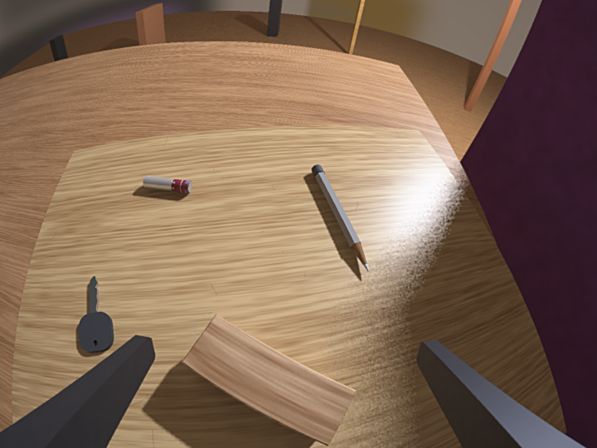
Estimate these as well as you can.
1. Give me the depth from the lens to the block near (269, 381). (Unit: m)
0.119m
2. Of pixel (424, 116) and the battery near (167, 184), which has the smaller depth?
the battery near (167, 184)
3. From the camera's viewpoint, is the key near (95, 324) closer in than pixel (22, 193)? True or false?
true
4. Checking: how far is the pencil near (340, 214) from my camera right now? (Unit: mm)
214mm
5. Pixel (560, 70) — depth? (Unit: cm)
31.3cm
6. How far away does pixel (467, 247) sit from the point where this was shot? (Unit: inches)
8.8in
